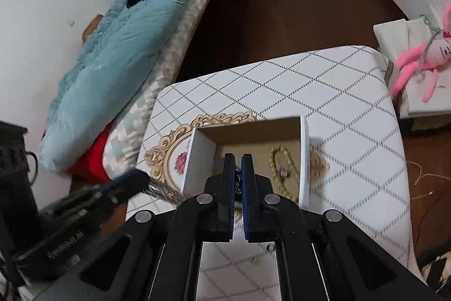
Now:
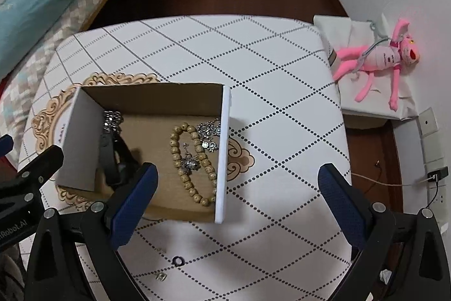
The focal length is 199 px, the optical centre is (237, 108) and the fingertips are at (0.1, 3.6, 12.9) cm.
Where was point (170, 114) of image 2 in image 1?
[265, 141]
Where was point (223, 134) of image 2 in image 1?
[303, 151]
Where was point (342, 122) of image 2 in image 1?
[397, 127]
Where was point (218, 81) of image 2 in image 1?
[298, 113]
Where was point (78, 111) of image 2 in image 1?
[196, 146]
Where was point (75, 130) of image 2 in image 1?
[195, 160]
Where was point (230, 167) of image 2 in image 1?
[312, 173]
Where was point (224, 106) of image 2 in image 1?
[302, 131]
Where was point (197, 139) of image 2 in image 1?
[287, 156]
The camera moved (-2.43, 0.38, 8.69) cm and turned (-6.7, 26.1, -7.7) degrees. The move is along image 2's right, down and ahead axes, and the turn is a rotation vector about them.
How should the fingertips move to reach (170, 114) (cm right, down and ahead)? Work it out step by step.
Same point in image 1: (265, 141)
Lens distortion: small
Without the rotation = (265, 141) rotated by (6.7, -26.1, 7.7) degrees = (169, 115)
Parallax in x = 169 - 170 = -1 px, too small to triangulate
Depth ≈ 23.7 cm
Right of the camera ≈ -8.3 cm
Down from the camera ≈ 0.8 cm
From the fingertips = (right, down, depth) - fingertips = (-8.3, 0.8, 23.7) - (0.1, 3.6, 12.9) = (-8.4, -2.8, 10.8) cm
Is that point where the fingertips would close? no
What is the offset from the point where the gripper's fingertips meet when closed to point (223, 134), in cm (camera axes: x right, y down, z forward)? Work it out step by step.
Same point in image 1: (303, 151)
Lens distortion: too large to triangulate
Depth ≈ 15.9 cm
Right of the camera = (x - centre x) * depth / focal length = (223 - 237) * 15.9 / 199 = -1.1 cm
Down from the camera = (y - centre y) * depth / focal length = (134 - 108) * 15.9 / 199 = 2.1 cm
From the fingertips = (right, down, depth) - fingertips = (-1.1, 2.1, 15.9) - (0.1, 3.6, 12.9) = (-1.2, -1.5, 3.0) cm
Is that point where the fingertips would close? no
